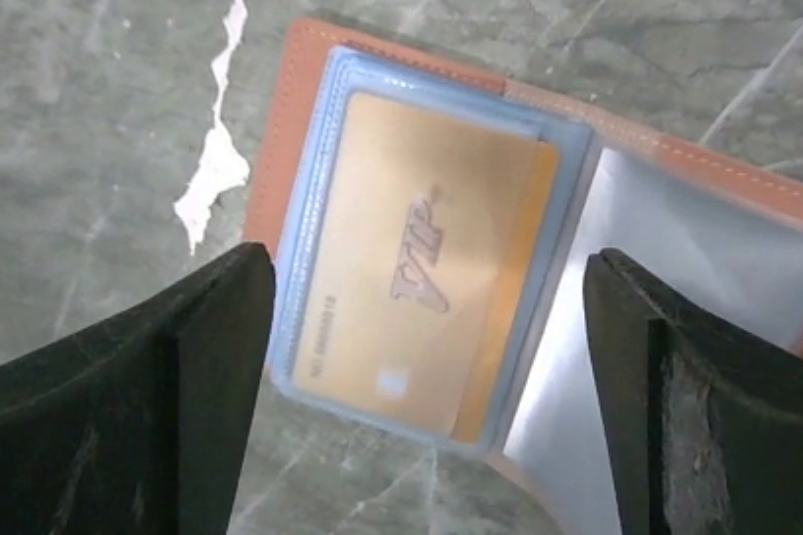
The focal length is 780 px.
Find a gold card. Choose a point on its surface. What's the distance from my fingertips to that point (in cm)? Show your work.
Where the fingertips would meet: pixel (441, 259), depth ≈ 14.9 cm
Gold card: pixel (435, 205), depth ≈ 19.8 cm
Forward = object depth − fingertip depth = 19.8 − 14.9 = 4.9 cm
Right of the fingertips ≈ -0.2 cm
Down from the fingertips ≈ -0.8 cm
Distance = √(forward² + right² + down²) = √(4.9² + (-0.2)² + (-0.8)²) = 5.0 cm
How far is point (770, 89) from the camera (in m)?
0.186
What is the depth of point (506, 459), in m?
0.212
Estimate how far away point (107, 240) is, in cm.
23.3
